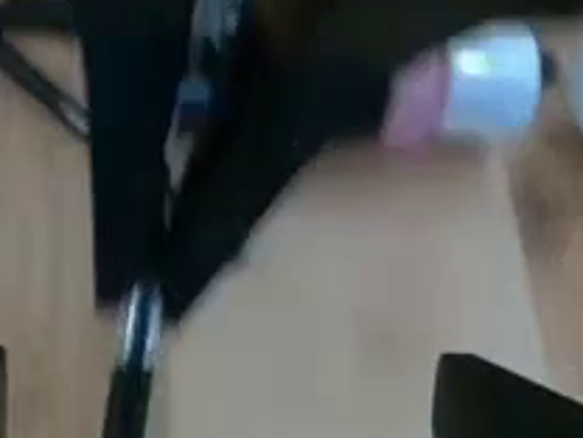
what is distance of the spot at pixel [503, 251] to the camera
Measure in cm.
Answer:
23.4 cm
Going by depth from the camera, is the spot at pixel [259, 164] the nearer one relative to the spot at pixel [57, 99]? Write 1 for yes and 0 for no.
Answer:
1
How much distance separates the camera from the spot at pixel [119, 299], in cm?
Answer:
14.3 cm
